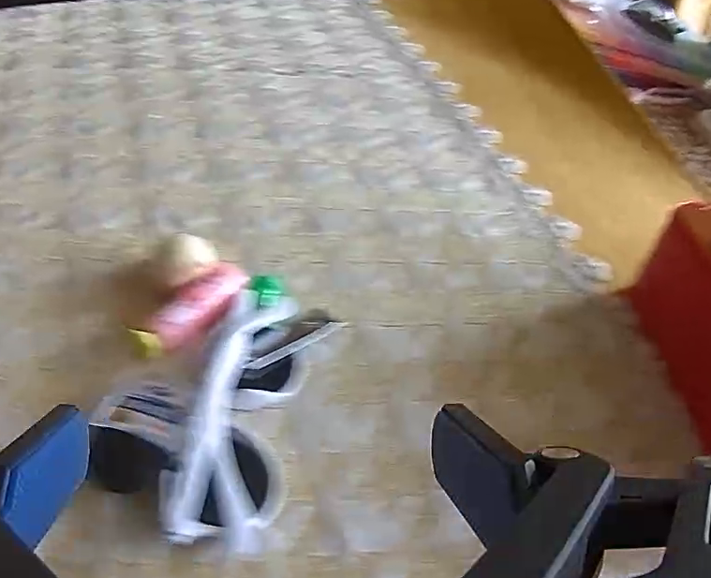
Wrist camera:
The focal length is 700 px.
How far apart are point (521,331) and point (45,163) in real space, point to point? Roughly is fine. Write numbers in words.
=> twenty-eight centimetres
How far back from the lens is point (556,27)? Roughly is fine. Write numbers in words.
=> sixty-one centimetres
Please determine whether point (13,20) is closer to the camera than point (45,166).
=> no
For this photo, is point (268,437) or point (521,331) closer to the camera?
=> point (268,437)
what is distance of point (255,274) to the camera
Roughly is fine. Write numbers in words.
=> thirty-five centimetres
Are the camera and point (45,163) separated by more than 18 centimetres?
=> yes
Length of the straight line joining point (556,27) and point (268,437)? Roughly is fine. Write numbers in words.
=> fifty centimetres
